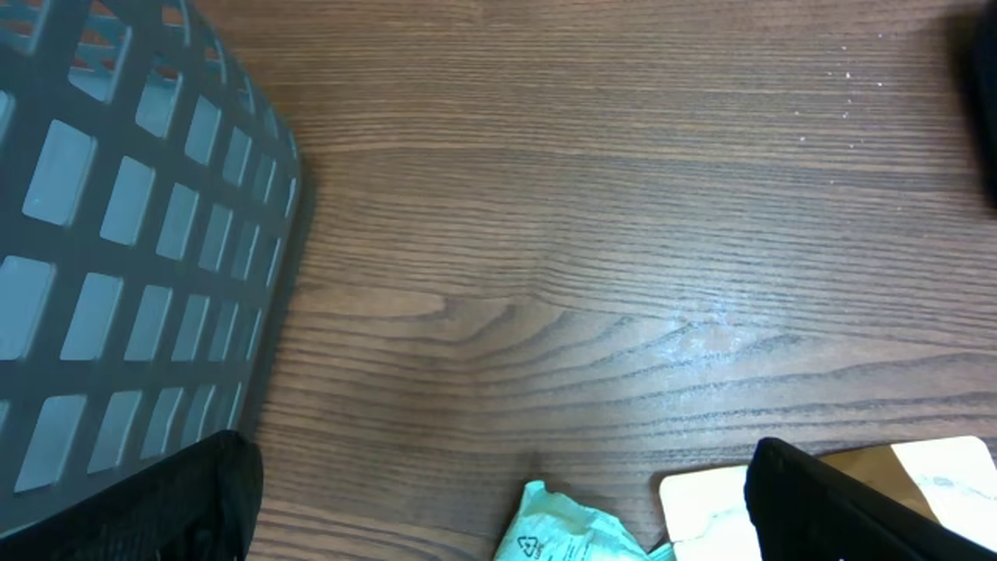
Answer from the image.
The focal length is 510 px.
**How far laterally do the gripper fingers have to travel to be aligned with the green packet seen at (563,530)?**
Right by 3.0 cm

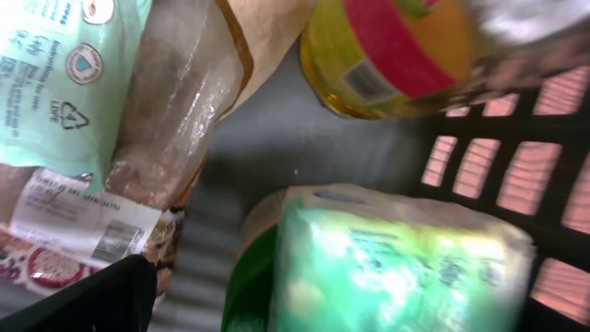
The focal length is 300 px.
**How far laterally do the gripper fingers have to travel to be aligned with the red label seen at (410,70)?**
Right by 3.1 cm

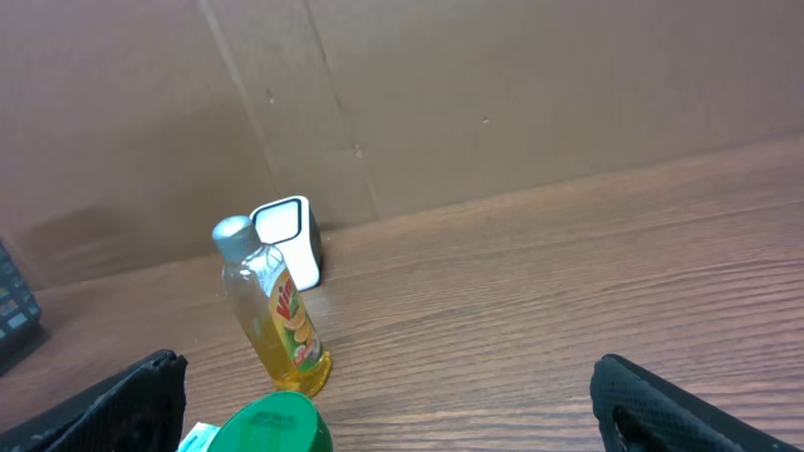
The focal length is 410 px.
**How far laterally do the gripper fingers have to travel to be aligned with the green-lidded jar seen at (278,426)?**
Left by 6.8 cm

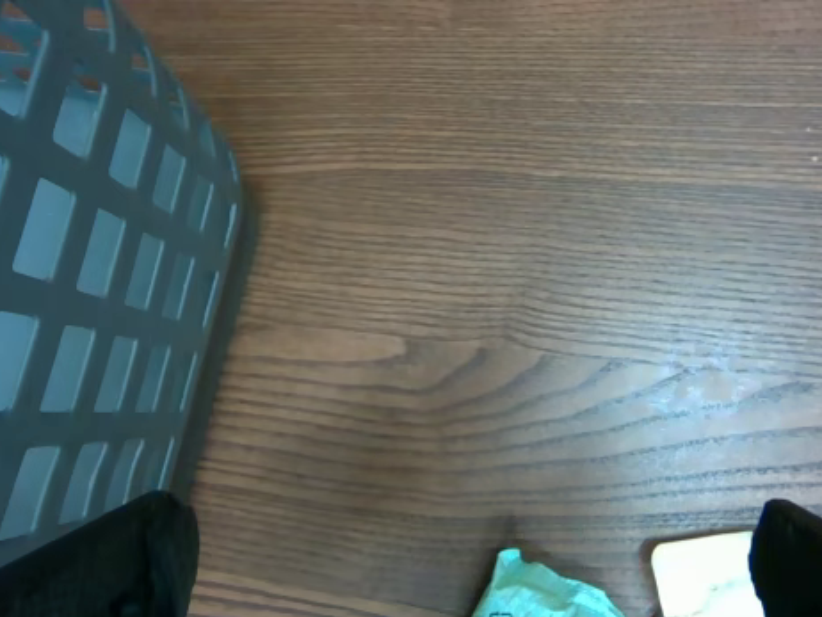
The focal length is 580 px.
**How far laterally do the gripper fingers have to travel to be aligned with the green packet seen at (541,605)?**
Right by 3.0 cm

